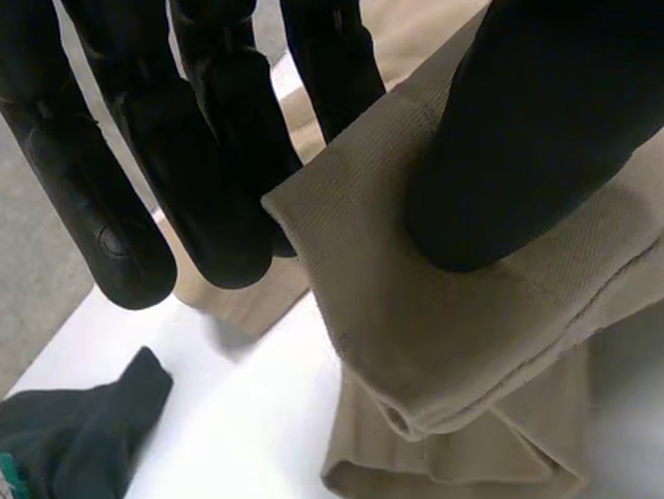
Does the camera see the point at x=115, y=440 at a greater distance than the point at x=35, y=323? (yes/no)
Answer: No
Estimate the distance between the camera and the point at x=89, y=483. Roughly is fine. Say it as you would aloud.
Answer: Three hundred ten millimetres
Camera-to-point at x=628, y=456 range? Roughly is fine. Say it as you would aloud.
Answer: One hundred eighty-two millimetres
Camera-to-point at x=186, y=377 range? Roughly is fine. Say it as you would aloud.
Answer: Three hundred seventy millimetres
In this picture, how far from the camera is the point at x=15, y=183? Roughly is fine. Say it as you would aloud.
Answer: Six hundred thirteen millimetres
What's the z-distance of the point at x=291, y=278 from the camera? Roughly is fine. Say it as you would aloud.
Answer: Three hundred fifty-six millimetres
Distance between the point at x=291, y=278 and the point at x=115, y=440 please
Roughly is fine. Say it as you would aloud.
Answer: One hundred thirty millimetres
